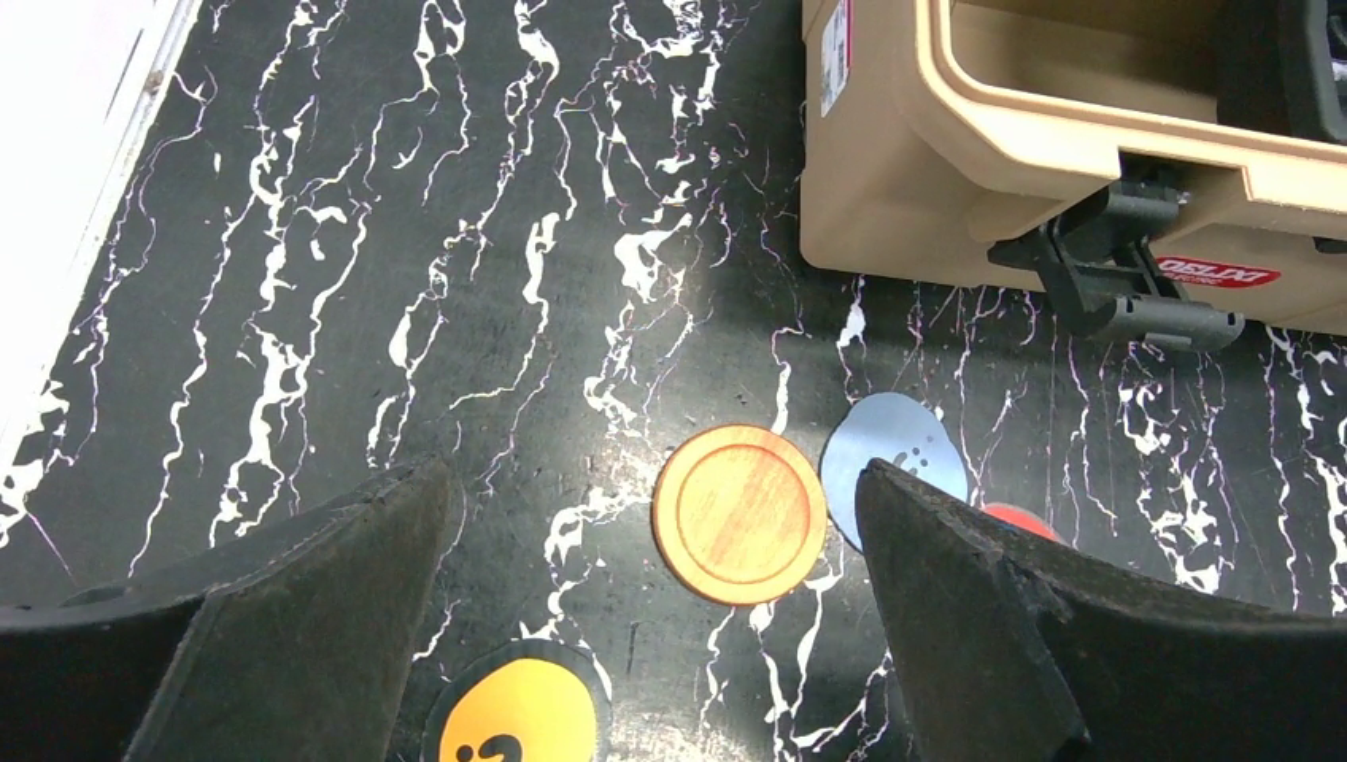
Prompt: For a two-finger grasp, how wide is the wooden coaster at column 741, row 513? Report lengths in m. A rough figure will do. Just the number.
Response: 0.09

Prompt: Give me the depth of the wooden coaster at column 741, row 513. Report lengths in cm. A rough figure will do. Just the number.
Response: 35

